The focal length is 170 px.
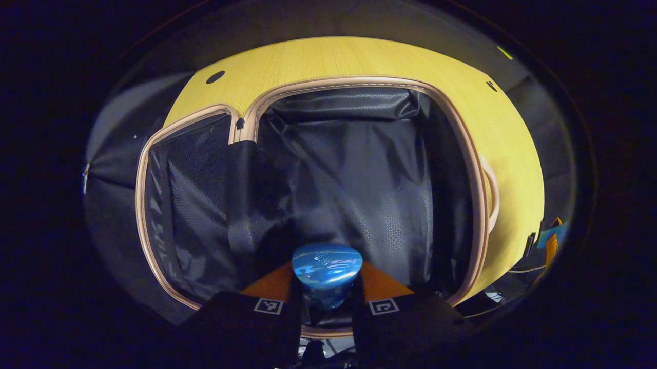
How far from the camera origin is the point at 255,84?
214mm

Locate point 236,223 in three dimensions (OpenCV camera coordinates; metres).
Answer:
(-0.077, 0.034, 0.120)

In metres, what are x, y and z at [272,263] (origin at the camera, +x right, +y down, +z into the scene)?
(-0.052, 0.079, 0.133)

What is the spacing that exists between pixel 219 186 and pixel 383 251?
0.630 ft

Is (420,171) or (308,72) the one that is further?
(308,72)

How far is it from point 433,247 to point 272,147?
0.23m

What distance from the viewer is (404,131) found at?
177mm

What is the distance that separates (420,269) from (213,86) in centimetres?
51.4

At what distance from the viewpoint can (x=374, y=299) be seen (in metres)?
0.07

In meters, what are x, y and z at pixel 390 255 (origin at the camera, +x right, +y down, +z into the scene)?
(0.070, 0.085, 0.159)

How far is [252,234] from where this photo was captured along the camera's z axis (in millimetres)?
121

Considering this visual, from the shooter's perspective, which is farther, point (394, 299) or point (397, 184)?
point (397, 184)

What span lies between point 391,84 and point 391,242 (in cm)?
20.0

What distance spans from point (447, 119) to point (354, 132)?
11.4 cm

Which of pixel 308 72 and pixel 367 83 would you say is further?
pixel 308 72

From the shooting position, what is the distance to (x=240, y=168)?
0.13 meters

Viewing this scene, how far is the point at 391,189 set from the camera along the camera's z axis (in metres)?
0.17

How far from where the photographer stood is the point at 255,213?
0.13 meters

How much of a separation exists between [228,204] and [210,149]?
0.287 feet

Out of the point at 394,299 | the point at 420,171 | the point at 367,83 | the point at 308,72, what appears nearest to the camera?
the point at 394,299

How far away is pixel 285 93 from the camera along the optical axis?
0.475 feet

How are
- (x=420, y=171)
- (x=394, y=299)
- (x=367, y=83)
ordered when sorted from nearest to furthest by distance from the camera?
(x=394, y=299) < (x=367, y=83) < (x=420, y=171)

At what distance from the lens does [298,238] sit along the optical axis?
0.15 m
